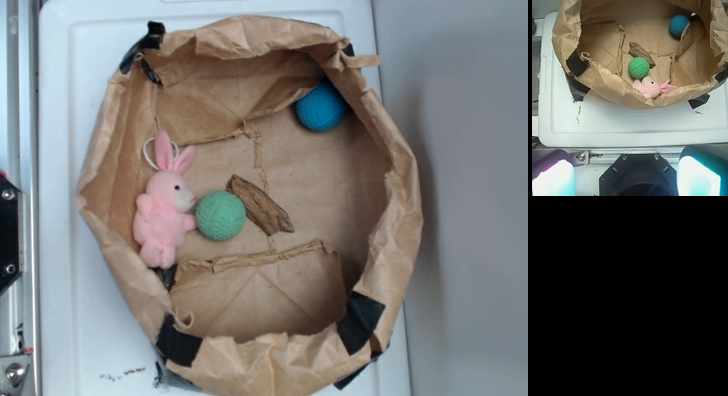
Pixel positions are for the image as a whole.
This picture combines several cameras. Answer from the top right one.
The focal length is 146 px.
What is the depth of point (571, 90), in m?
0.249
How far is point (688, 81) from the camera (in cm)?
28.1
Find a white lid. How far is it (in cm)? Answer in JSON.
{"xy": [641, 125], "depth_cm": 27.8}
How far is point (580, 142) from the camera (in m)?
0.277
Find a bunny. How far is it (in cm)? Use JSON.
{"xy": [650, 87], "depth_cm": 25.4}
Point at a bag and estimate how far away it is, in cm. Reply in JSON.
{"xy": [597, 79], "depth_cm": 17.4}
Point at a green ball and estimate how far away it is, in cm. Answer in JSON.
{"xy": [638, 68], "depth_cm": 25.2}
